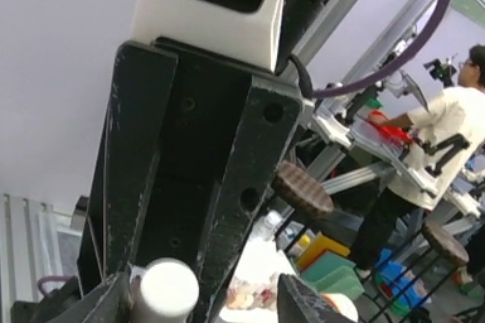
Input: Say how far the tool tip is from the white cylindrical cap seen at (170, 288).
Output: Approximately 0.02 m
